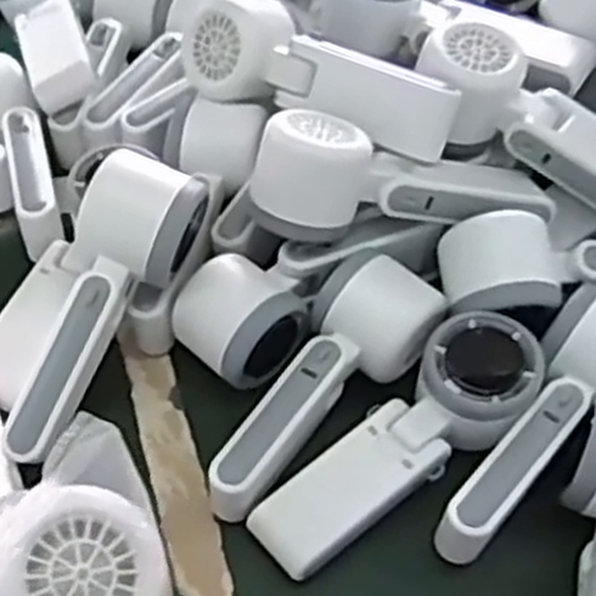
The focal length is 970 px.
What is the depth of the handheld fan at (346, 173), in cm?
51.8
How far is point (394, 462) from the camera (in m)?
0.455
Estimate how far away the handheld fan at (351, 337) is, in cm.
50.1
